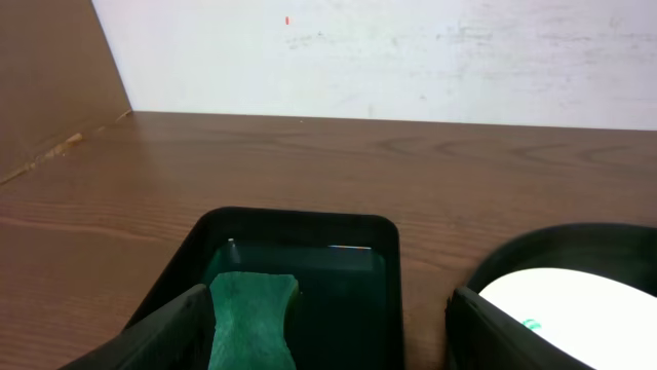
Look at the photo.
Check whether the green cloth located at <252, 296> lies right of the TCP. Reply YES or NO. NO.
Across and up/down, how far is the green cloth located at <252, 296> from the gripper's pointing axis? Move the gripper 6.0 centimetres left and 11.7 centimetres down.
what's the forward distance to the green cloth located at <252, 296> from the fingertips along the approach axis I'd say 12.2 centimetres.
